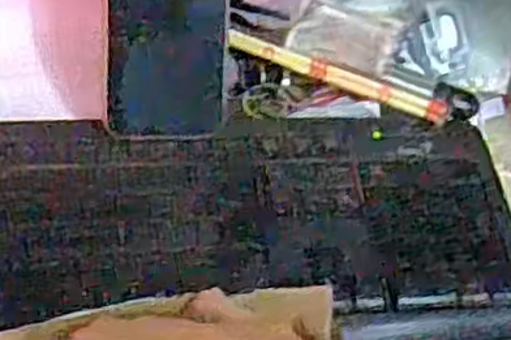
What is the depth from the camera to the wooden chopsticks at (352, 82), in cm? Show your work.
Opposite edges: (225, 37), (450, 115)
Physical size parallel to the image plane ~ 15.5 cm
Size in the image = sqrt((450 - 225)**2 + (115 - 37)**2) = 238 px
Focal length ~ 860 px
Depth = focal length * physical size / size in the image = 860 * 15.5 / 238 = 56.0 cm
